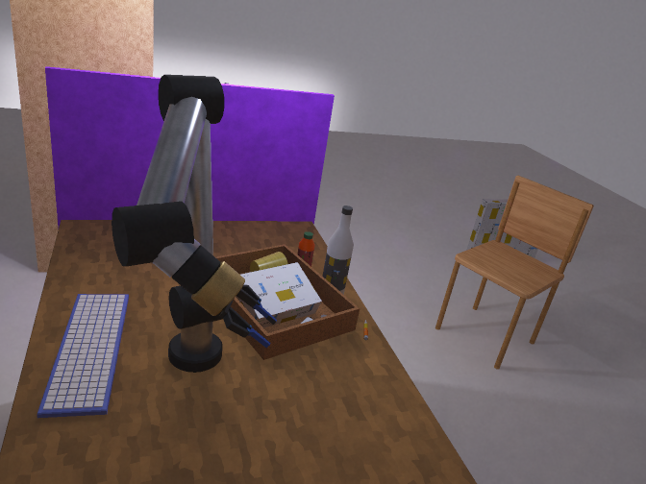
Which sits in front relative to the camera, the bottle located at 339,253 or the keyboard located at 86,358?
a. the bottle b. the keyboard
b.
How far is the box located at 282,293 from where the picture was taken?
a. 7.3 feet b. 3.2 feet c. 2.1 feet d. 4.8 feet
d.
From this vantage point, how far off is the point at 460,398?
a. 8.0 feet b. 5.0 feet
a.
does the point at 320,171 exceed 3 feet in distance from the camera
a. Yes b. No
a.
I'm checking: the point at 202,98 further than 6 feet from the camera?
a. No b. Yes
a.
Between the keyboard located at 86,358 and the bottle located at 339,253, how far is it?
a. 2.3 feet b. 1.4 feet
a.
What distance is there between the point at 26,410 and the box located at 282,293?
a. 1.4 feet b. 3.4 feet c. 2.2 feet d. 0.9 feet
c.
